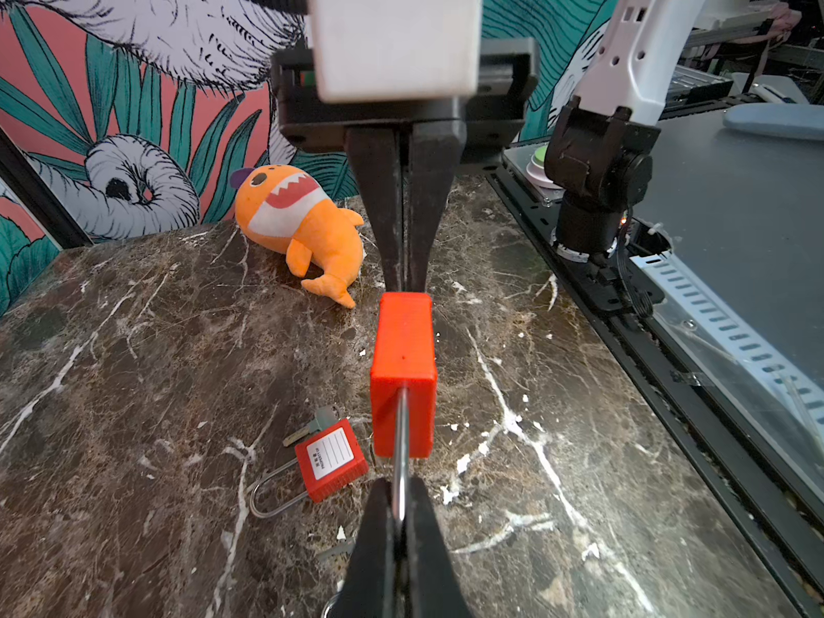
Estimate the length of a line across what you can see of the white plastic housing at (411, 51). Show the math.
Physical size: about 2.9 cm
Edges: (313, 51), (478, 51)
Apparent size = 478 - 313 = 165 px
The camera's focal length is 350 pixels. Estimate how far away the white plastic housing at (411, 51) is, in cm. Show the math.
Distance from the camera = focal length * physical size / apparent size = 350 * 2.9 / 165 = 6.2 cm
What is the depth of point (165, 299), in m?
0.447
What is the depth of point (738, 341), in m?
0.309
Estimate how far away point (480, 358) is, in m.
0.331
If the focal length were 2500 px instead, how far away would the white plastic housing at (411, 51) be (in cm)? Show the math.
Distance from the camera = focal length * physical size / apparent size = 2500 * 2.9 / 165 = 43.9 cm
